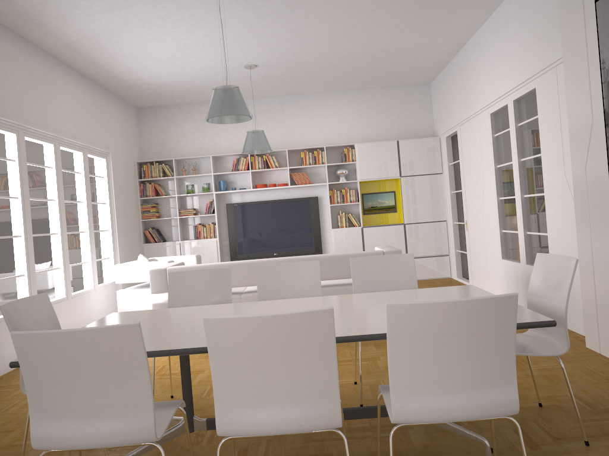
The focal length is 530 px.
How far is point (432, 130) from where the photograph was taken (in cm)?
959

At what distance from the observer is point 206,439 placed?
309 centimetres

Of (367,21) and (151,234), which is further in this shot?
(151,234)

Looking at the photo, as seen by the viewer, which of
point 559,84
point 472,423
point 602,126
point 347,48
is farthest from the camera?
point 347,48

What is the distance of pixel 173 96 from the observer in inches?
355

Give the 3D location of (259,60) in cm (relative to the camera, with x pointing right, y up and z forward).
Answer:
(-63, 219, 739)

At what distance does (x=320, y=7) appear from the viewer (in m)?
5.67

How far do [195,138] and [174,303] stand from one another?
20.4ft

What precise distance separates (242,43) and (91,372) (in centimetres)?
544

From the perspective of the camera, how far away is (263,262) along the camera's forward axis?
17.8 feet

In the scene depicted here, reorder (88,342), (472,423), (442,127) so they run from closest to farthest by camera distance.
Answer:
(88,342)
(472,423)
(442,127)

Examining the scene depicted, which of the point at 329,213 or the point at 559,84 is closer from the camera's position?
the point at 559,84

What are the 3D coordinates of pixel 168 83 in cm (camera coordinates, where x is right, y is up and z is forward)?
(-211, 207, 817)

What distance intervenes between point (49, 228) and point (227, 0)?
3314 millimetres

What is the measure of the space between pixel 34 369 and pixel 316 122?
26.6 ft

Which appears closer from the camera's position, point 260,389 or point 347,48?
point 260,389

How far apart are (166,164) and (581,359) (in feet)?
24.3

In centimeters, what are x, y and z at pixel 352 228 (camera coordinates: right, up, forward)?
(85, -21, 924)

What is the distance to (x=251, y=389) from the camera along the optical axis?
6.40 ft

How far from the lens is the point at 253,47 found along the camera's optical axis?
6793 millimetres

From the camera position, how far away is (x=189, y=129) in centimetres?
966

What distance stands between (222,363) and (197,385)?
241cm

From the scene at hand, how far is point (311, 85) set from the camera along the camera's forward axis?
8.99 meters
